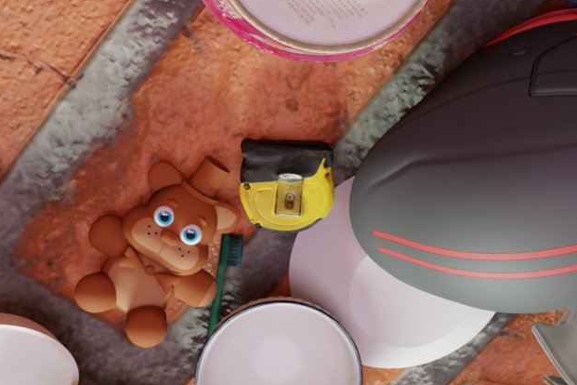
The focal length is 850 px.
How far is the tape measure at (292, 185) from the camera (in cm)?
58.7
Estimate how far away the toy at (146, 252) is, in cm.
57.6
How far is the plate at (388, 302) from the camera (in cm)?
63.8
